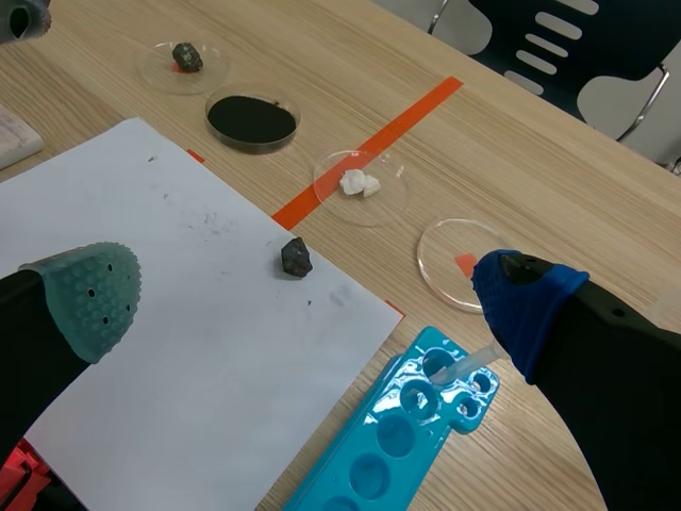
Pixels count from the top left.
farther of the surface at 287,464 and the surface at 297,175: the surface at 297,175
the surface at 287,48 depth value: 0.483 m
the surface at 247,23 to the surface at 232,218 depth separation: 0.157 m
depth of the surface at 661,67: 0.972 m
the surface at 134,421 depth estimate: 0.245 m
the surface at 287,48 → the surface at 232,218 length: 0.258 m
